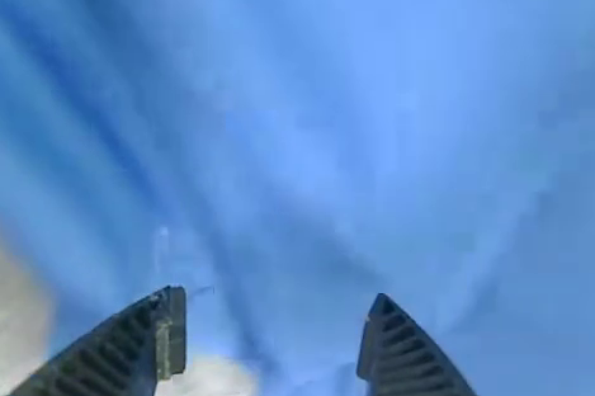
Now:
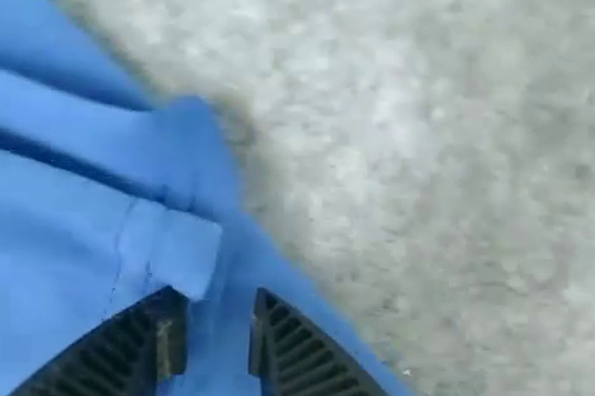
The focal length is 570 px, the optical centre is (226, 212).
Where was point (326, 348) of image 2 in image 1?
on the gripper
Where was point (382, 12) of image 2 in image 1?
out of view
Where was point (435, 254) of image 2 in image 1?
out of view
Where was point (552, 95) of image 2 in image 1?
out of view
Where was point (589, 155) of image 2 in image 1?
out of view
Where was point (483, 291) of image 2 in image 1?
out of view
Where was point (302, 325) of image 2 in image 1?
on the gripper
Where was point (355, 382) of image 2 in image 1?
on the gripper
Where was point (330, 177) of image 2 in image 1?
out of view
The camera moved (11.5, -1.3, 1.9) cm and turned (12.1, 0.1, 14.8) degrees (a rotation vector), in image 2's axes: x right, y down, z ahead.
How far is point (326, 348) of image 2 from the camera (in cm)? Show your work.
Same point in image 1: it moves with the camera, so can't triangulate
Depth ~ 10.9 cm
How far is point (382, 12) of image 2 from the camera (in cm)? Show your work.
Same point in image 1: out of view, so can't triangulate
Depth ~ 11.9 cm
